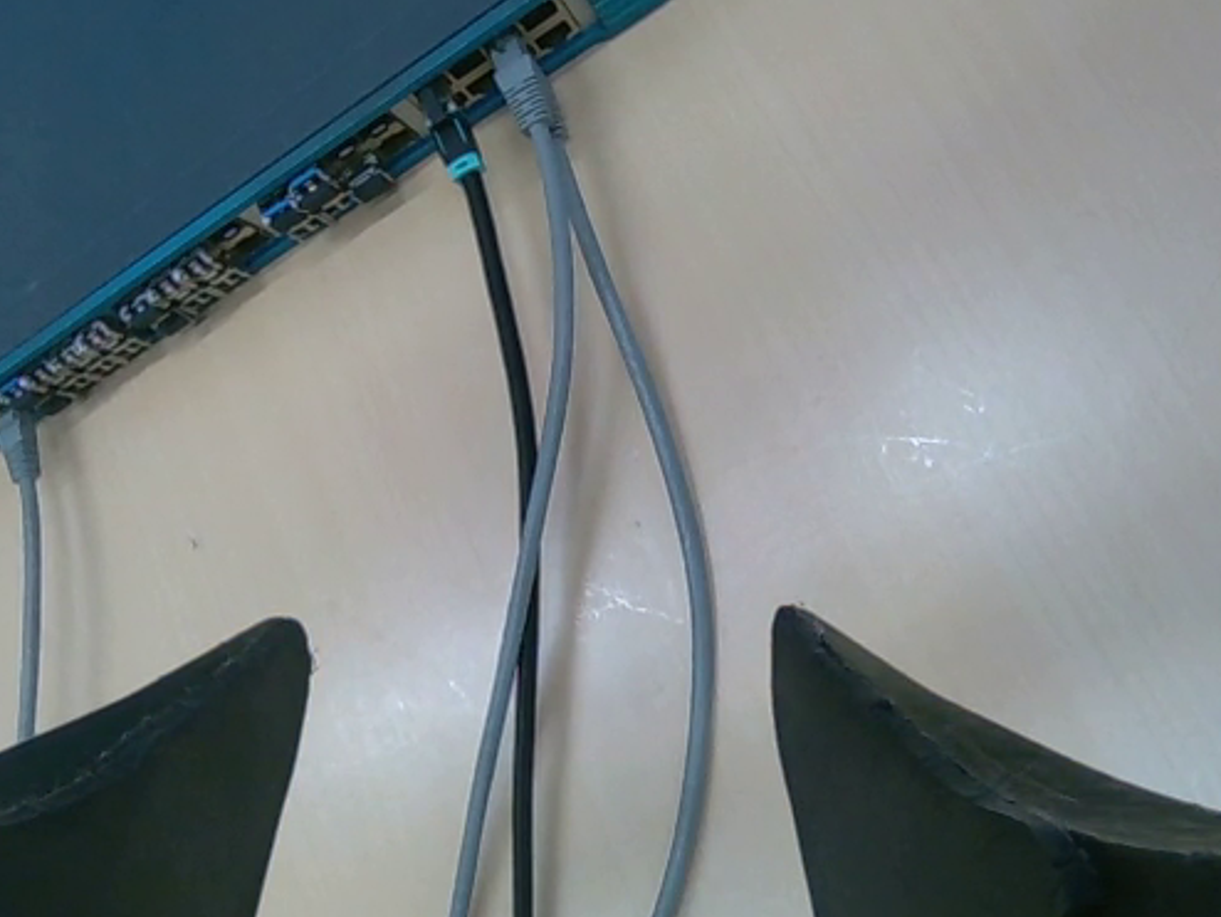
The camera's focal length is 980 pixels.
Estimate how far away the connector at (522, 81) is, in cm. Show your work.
Real span: about 2.9 cm
Opposite edges: (502, 41), (544, 125)
Span in the image = sqrt((544 - 502)^2 + (125 - 41)^2) = 94 px
Depth = focal length * real span / span in the image = 980 * 2.9 / 94 = 30.2 cm
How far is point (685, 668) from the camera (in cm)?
31.7
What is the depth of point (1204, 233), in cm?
27.5
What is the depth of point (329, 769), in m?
0.358
